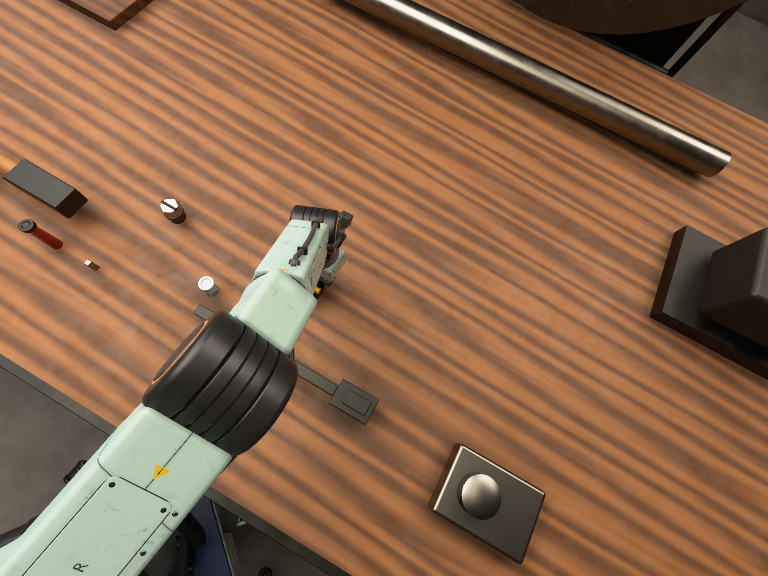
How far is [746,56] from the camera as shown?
254.0cm

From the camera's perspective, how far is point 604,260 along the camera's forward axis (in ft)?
3.04

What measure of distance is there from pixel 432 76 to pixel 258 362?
1.03m

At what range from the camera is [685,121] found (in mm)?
1111

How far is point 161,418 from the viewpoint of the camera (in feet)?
0.94

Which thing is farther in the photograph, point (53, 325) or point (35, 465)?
point (35, 465)

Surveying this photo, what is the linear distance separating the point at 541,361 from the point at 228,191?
80.0cm

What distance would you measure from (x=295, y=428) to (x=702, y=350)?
3.014 feet

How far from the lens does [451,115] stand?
1.03 metres

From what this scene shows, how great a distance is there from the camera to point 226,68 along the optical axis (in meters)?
1.00

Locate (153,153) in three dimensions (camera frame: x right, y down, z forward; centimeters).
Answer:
(-54.1, -31.5, 89.4)

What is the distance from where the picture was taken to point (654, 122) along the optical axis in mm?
981

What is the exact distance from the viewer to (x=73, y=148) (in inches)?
34.51

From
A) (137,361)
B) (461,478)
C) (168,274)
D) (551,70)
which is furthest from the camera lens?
(551,70)

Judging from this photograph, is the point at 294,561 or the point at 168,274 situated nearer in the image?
the point at 168,274

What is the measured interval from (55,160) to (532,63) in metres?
1.18

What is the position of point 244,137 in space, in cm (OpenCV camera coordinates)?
(-34.2, -36.9, 93.5)

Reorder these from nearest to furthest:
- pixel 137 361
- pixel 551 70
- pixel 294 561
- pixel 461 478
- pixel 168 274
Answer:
pixel 461 478 < pixel 137 361 < pixel 168 274 < pixel 551 70 < pixel 294 561

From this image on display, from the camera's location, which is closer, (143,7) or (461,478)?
(461,478)

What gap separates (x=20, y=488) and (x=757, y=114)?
4139 millimetres

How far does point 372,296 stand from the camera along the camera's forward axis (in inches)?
32.80

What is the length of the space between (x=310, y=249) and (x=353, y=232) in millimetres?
430

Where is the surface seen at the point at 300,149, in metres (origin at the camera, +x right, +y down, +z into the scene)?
(-0.206, -0.342, 0.940)
